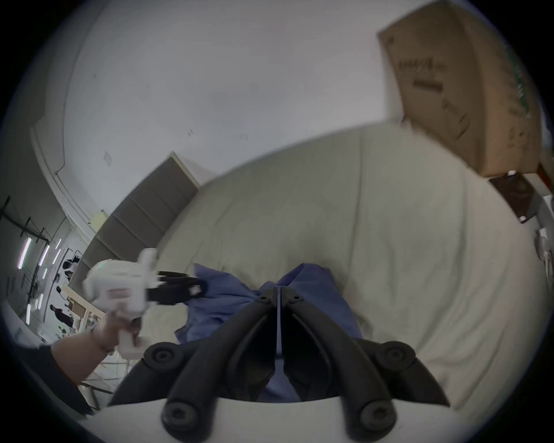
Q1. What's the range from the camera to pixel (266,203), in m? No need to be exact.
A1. I'd say 0.51 meters.

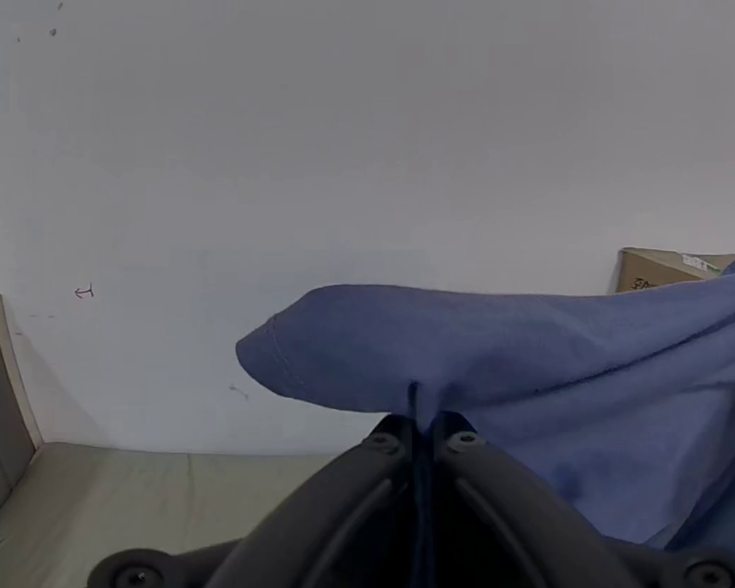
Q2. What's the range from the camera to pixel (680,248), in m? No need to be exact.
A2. I'd say 0.92 meters.

